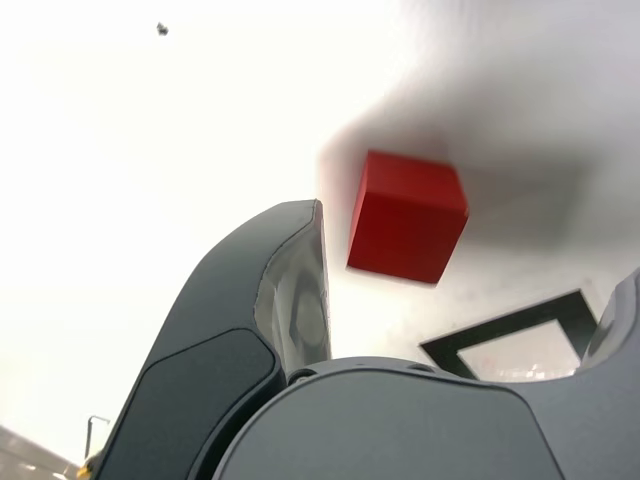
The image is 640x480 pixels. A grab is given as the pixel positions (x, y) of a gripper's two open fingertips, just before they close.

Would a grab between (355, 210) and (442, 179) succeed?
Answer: No

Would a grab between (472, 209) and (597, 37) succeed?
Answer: No

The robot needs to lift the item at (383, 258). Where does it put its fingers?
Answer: [[326, 226], [481, 159]]

